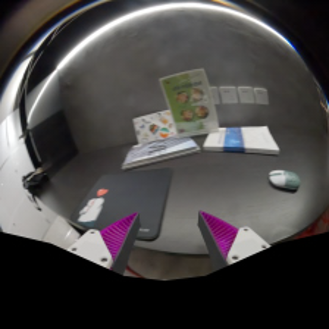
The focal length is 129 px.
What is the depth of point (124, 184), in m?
0.394
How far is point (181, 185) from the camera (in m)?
0.330
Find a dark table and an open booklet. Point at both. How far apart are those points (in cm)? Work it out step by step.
Dark table: pixel (220, 184), depth: about 29.6 cm
Open booklet: pixel (159, 150), depth: about 53.5 cm
Gap in the image plane: about 19.5 cm
Depth gap = 53.5 - 29.6 = 23.9 cm
Distance = sqrt(gap in the image plane^2 + depth gap^2) = sqrt(19.5^2 + 23.9^2) = 30.8 cm
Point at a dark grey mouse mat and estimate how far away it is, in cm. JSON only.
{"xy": [135, 196], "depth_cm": 33.1}
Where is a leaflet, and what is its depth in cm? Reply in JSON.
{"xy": [187, 100], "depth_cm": 52.4}
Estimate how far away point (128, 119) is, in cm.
71.3
